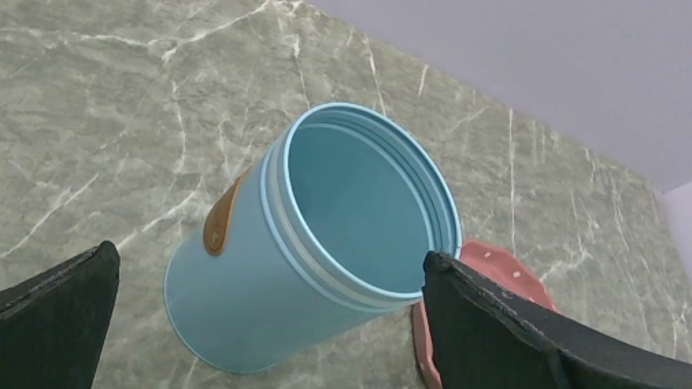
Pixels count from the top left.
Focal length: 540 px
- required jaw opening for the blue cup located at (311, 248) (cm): 9.4
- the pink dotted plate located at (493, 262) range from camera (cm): 51.2
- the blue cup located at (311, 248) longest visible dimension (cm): 18.3
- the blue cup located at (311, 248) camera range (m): 0.227
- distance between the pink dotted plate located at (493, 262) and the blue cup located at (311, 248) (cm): 34.3
